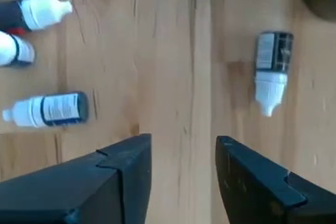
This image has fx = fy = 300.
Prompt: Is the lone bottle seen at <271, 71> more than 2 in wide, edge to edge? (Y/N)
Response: N.

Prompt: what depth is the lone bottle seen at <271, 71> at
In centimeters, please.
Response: I'd say 17 cm.

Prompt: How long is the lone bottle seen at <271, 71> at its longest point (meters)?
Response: Roughly 0.05 m at its longest.

